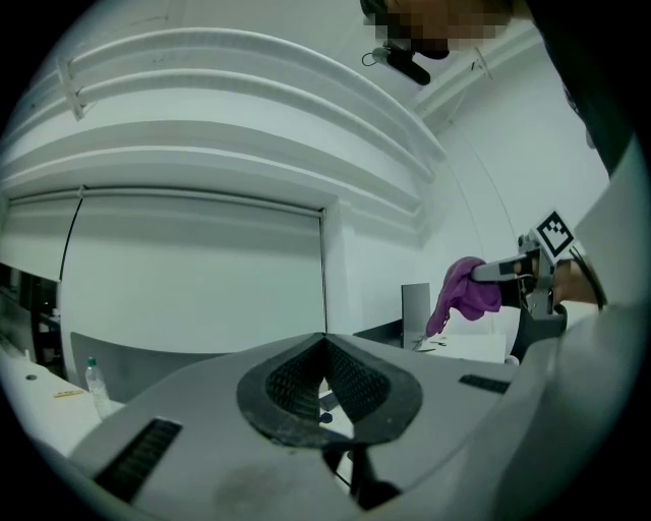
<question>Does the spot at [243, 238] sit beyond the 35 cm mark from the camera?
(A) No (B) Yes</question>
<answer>B</answer>
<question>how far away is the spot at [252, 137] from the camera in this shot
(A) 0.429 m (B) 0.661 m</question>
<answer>B</answer>
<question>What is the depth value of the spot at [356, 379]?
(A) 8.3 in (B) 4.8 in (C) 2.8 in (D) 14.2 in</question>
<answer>C</answer>
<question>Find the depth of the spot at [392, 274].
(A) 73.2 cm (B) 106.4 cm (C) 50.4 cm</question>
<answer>B</answer>
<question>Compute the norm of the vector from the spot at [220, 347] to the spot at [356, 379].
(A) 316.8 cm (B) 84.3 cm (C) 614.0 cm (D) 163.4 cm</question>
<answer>B</answer>
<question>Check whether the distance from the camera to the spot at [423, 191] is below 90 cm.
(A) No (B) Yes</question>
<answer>A</answer>
